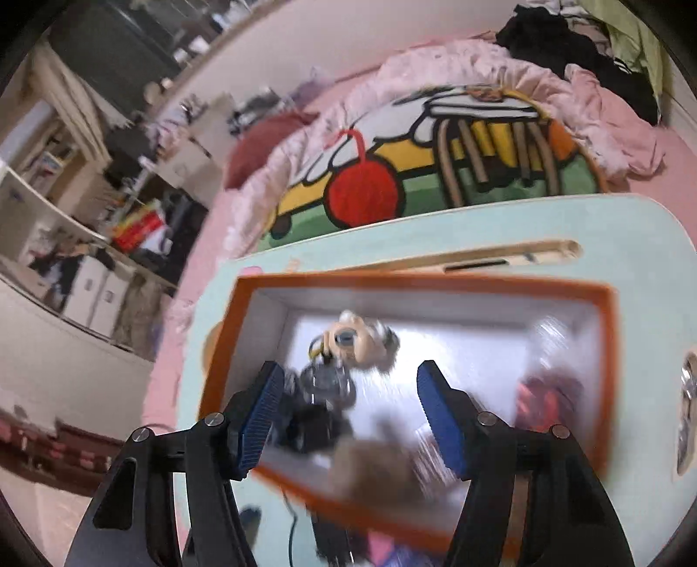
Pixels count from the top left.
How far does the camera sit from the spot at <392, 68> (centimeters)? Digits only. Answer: 55.8
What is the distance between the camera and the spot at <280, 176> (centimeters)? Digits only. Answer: 64.6
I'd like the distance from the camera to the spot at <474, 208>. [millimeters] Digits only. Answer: 197
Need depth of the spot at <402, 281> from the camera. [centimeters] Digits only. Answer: 13.9
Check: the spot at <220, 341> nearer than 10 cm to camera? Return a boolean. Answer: False
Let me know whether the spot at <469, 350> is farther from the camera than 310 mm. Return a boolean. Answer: False
